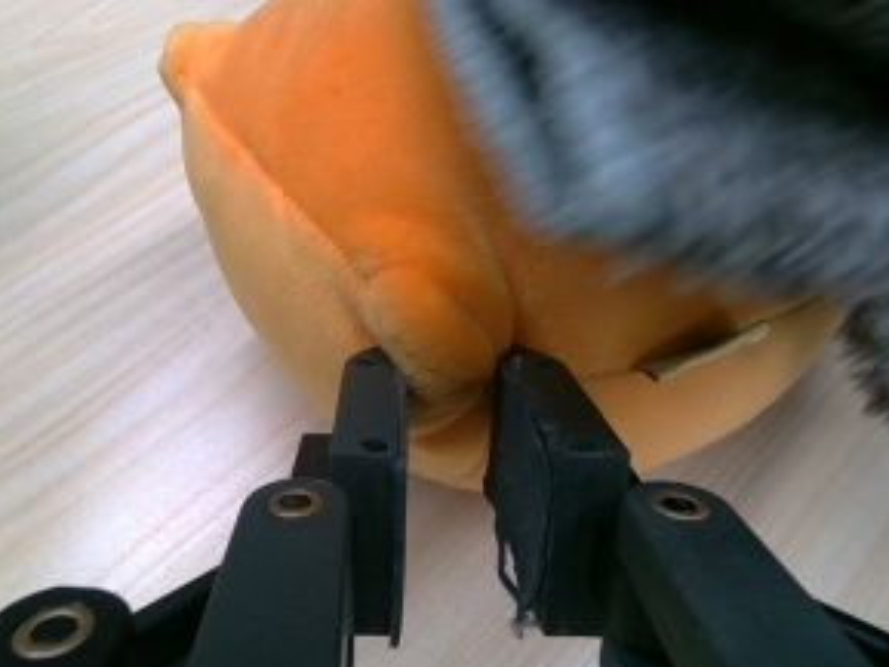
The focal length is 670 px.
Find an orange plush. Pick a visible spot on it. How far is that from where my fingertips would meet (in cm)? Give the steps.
Where the fingertips would meet: at (451, 413), depth ≈ 11.4 cm
Orange plush: at (376, 253), depth ≈ 9.8 cm
Forward = object depth - fingertip depth = 9.8 - 11.4 = -1.6 cm
Right of the fingertips ≈ -1.2 cm
Down from the fingertips ≈ -2.4 cm
Total distance = √(forward² + right² + down²) = √((-1.6)² + (-1.2)² + (-2.4)²) = 3.1 cm
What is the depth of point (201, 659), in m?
0.05
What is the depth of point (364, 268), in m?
0.10
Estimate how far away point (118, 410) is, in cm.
17.8
